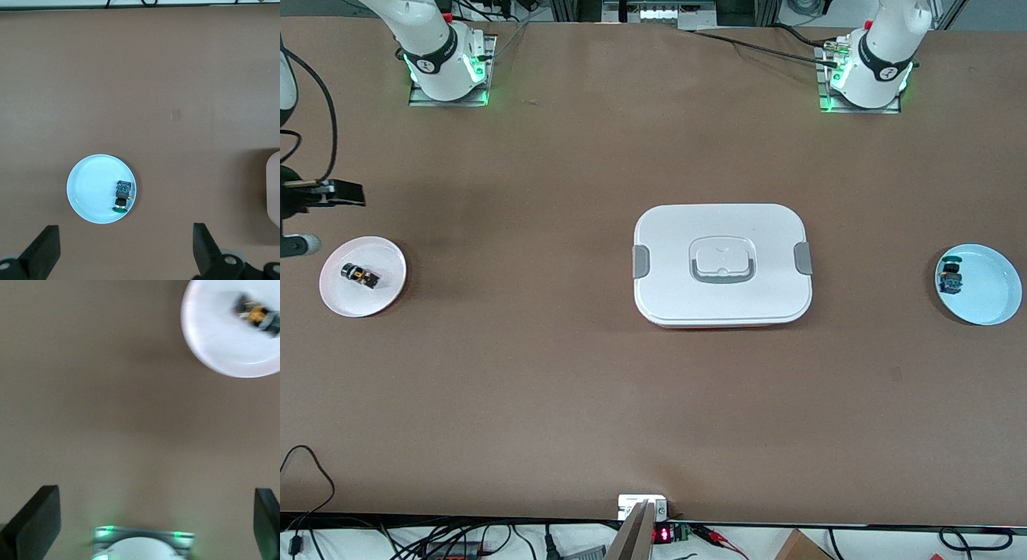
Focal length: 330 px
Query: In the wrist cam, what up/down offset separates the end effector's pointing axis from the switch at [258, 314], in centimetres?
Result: up by 10.6 centimetres
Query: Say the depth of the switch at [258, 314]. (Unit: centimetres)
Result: 41.2 centimetres
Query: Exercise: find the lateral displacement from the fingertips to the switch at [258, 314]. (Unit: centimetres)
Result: right by 10.9 centimetres
